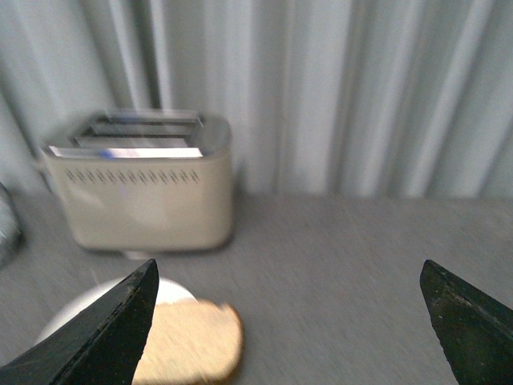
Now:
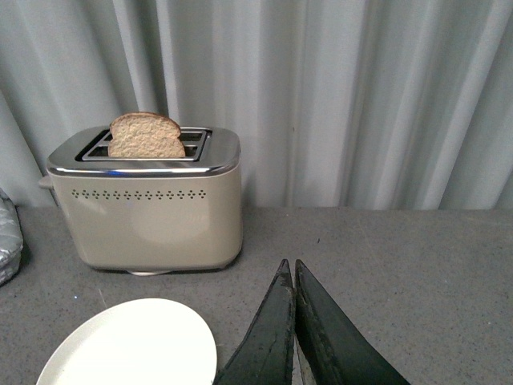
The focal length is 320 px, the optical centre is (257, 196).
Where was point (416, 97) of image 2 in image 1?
[402, 87]
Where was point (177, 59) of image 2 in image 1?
[170, 47]
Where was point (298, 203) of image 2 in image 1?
[288, 190]
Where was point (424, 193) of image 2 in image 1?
[409, 181]
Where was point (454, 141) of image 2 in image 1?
[438, 130]
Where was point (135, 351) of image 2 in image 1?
hidden
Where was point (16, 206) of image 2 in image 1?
[10, 193]
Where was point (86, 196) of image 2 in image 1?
[81, 178]
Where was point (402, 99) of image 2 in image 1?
[389, 89]
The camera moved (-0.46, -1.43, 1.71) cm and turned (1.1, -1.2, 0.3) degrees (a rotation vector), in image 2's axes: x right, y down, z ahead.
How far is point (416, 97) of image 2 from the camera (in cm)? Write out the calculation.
In image 1: (402, 87)
Lens distortion: small
With the camera's turn undone = (402, 87) rotated by (-1.1, 1.2, -0.3) degrees = (409, 92)
Parallax in x = 409 − 416 = -7 px, too small to triangulate
Depth ≈ 54.1 cm
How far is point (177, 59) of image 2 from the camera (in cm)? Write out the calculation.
In image 1: (170, 47)
Lens distortion: small
With the camera's turn undone = (170, 47) rotated by (-1.1, 1.2, -0.3) degrees = (177, 56)
Parallax in y = 56 − 59 = -3 px, too small to triangulate
Depth ≈ 53.0 cm
